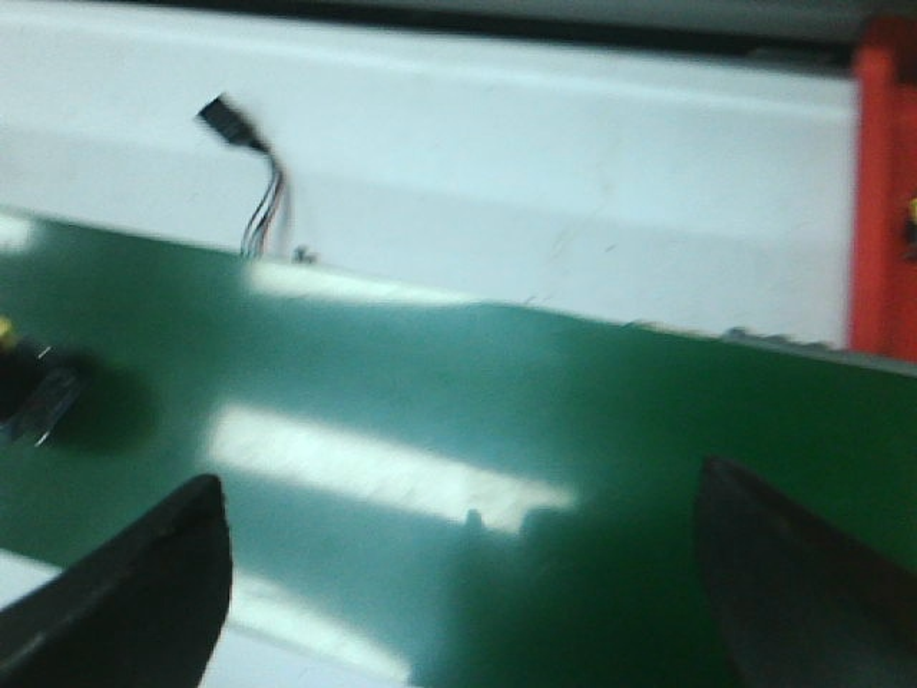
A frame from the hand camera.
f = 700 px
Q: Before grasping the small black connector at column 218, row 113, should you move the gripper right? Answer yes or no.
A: no
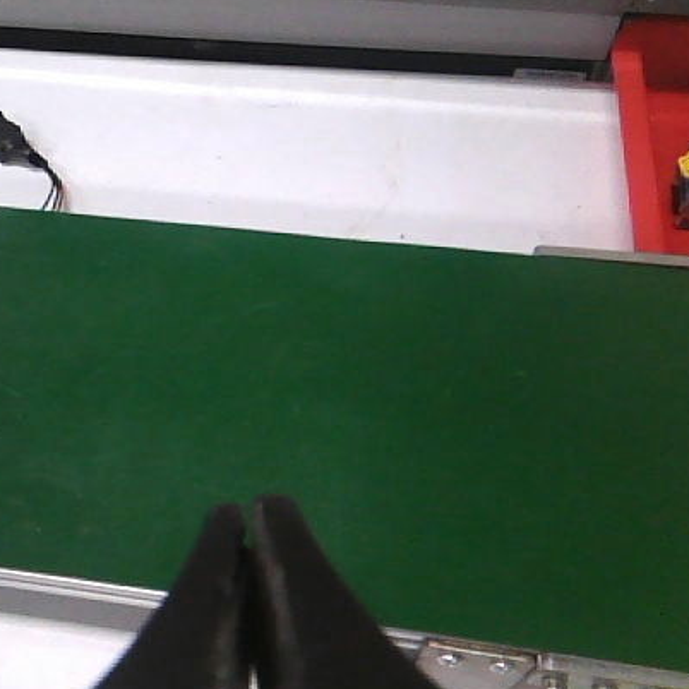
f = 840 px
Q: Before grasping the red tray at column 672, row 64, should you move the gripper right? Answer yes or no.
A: yes
